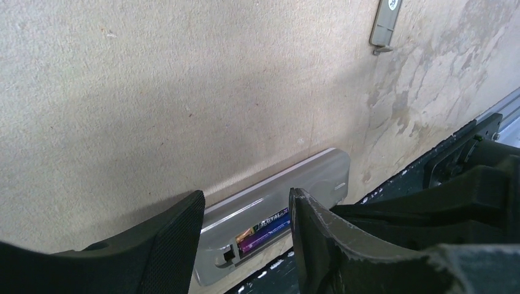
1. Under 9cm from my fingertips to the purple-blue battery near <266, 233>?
yes
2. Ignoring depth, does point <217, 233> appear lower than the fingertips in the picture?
yes
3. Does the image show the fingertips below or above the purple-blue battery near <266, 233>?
above
